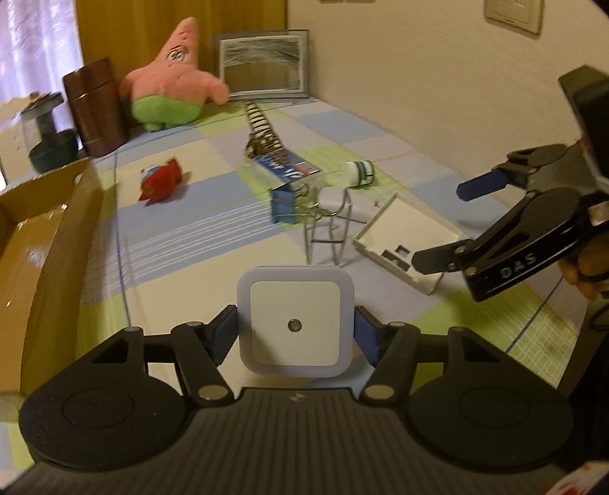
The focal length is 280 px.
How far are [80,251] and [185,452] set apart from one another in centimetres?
29.8

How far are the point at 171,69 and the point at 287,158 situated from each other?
33.5 cm

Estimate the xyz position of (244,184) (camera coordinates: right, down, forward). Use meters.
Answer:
(-0.065, -0.073, 0.352)

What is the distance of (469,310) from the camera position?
0.21 meters

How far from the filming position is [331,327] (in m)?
0.14

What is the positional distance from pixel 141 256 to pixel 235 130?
1.019ft

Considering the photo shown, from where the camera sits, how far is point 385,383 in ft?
0.21

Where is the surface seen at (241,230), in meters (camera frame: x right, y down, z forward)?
(-0.057, -0.011, 0.290)

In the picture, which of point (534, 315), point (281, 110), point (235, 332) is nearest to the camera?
point (235, 332)

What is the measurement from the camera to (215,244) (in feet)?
0.90

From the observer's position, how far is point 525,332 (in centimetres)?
18.6

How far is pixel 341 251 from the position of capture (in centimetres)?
26.6

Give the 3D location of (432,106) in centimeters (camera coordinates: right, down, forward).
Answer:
(21.4, -21.3, 37.4)

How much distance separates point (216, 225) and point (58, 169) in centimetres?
27.9

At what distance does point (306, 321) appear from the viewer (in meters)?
0.14

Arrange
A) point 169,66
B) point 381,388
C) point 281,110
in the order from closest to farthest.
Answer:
point 381,388, point 169,66, point 281,110

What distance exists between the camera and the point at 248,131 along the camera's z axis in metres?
0.48

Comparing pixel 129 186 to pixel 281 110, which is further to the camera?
pixel 281 110

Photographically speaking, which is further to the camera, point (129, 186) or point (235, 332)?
point (129, 186)

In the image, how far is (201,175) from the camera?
0.37 meters

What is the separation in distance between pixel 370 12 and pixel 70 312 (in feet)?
2.01

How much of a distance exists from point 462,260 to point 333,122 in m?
0.43

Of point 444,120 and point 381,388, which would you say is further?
point 444,120
